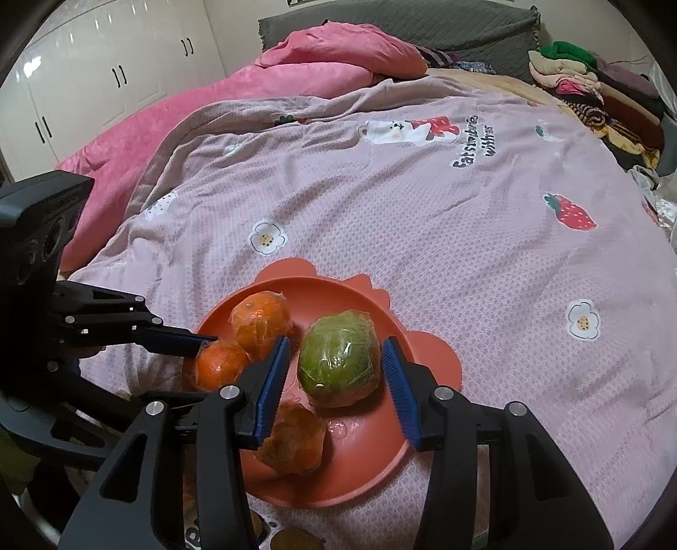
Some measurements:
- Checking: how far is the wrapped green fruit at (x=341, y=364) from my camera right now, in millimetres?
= 117
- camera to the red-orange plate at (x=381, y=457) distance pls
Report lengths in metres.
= 0.098
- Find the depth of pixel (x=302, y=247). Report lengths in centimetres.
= 21.2
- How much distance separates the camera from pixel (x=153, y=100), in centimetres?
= 144.9
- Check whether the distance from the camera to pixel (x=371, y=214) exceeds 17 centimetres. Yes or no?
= Yes
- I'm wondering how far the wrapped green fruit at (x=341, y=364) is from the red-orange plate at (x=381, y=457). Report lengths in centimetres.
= 5.0
